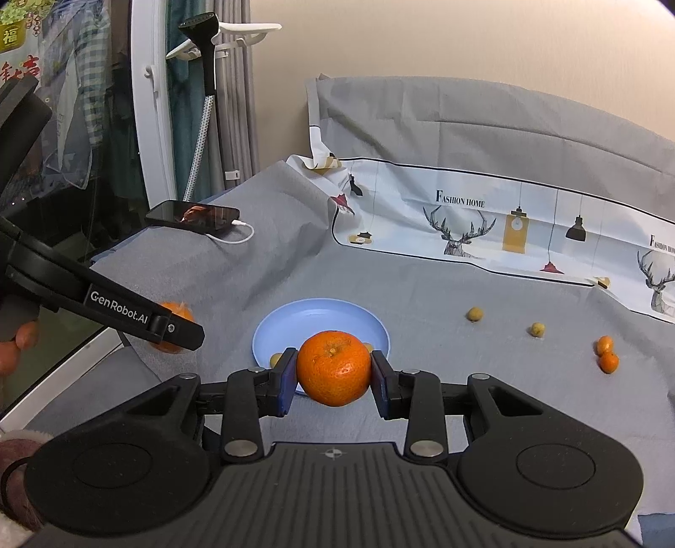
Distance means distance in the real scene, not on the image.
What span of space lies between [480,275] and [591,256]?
335 mm

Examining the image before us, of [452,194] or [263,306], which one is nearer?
[263,306]

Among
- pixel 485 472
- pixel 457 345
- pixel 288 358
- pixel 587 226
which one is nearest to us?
pixel 485 472

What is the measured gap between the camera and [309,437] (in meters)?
0.341

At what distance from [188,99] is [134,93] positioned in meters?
0.256

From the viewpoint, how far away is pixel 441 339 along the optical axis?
48.2cm

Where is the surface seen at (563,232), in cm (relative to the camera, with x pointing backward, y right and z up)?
(-62.2, 56.1, 12.2)

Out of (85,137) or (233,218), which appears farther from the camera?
(85,137)

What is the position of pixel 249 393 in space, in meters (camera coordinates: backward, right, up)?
(-0.082, -0.024, -0.031)

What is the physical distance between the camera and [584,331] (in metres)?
0.462

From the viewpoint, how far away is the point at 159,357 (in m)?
0.343

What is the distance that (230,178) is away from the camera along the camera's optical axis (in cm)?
93.7

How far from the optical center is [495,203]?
2.252ft

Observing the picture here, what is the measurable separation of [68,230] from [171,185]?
661 millimetres

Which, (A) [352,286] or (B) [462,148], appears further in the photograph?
(B) [462,148]

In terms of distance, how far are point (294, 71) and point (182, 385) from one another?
115.2cm

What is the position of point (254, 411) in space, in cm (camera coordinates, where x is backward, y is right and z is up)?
(-7.2, -2.0, -3.2)

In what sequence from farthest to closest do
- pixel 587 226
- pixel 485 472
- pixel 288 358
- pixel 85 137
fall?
1. pixel 85 137
2. pixel 587 226
3. pixel 288 358
4. pixel 485 472

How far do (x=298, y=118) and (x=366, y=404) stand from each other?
0.989 meters

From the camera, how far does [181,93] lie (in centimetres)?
84.6

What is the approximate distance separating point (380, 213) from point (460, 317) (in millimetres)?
382

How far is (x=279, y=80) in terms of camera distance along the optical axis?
96.7 cm

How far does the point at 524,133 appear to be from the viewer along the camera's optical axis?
1.946ft
